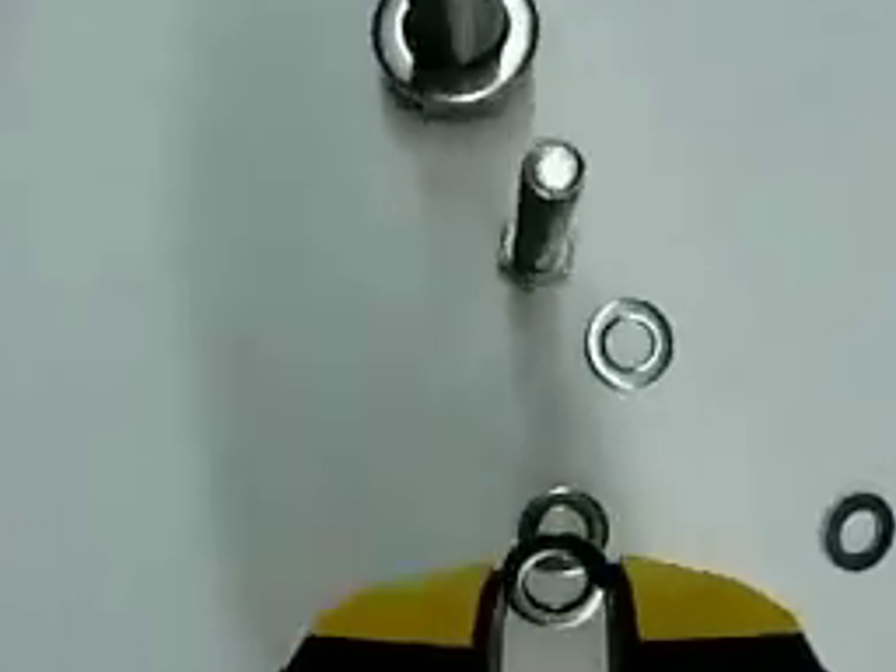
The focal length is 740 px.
camera-to-small washer at <624, 316> distance	6 inches
